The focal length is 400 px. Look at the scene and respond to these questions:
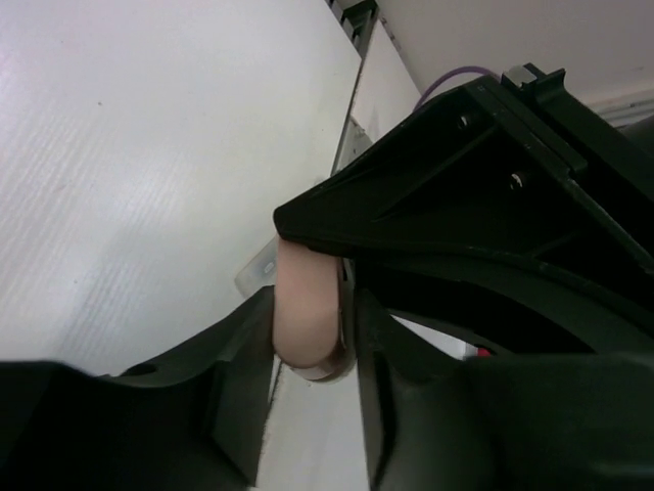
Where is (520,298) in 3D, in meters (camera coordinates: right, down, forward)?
(0.050, 0.014, 0.106)

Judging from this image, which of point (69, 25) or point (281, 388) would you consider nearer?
point (69, 25)

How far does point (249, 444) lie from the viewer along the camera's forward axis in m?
0.099

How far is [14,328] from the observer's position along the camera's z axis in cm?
21.8

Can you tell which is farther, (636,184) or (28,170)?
(28,170)

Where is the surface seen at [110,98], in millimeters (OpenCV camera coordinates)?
(-150, -100, 270)

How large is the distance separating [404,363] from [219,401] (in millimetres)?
35

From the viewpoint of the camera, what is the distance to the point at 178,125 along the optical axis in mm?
312

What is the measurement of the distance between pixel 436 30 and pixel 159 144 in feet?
1.615

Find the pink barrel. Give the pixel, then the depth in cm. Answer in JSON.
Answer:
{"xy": [305, 317], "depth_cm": 12.7}

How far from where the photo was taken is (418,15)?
592 mm

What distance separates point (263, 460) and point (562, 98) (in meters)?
0.356

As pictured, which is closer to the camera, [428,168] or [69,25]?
[428,168]

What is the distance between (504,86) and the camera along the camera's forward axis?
0.124m

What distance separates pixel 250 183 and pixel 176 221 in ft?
0.291

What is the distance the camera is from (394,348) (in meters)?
0.087

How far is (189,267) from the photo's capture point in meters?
0.311

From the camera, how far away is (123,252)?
269 mm
